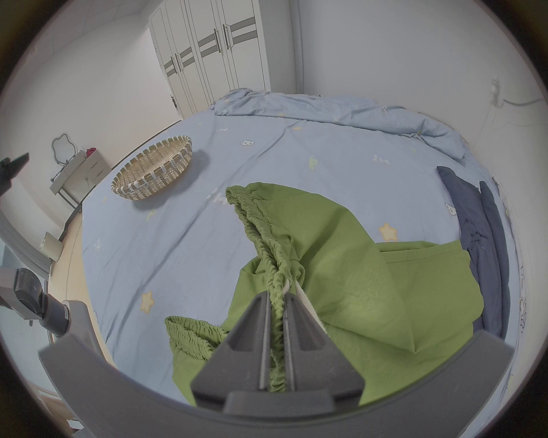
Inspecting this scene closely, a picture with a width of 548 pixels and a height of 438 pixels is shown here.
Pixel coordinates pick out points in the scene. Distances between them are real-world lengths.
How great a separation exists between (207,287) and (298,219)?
0.16 metres

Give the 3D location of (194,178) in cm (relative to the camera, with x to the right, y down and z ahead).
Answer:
(-20.8, -10.7, 35.4)

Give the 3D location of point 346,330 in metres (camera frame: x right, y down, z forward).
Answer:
(0.082, 0.124, 0.131)

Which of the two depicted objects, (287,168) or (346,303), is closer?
(346,303)

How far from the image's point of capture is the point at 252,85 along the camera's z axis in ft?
3.19

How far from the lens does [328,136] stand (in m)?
0.42

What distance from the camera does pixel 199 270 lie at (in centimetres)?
20.9

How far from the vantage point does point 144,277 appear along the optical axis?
0.676 feet

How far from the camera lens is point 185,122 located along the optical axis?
2.710 ft

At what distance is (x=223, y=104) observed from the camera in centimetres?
75.4

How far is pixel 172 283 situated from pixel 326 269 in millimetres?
230

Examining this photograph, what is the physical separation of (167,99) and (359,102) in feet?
12.09

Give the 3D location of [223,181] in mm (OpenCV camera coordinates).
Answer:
(-116, -87, 329)

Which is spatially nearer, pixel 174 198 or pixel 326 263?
pixel 326 263

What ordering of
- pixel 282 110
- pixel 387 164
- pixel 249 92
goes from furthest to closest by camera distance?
pixel 249 92 > pixel 282 110 > pixel 387 164

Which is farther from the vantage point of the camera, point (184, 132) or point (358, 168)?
point (184, 132)

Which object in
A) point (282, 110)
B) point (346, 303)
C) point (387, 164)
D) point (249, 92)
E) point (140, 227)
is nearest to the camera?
point (346, 303)

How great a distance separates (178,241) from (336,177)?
34.4 cm

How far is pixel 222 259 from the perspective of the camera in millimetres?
217

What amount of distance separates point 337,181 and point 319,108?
1.489 feet

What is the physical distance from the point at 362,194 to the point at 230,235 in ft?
0.85

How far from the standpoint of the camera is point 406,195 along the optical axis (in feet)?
0.82

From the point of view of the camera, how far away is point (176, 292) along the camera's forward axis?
189 mm
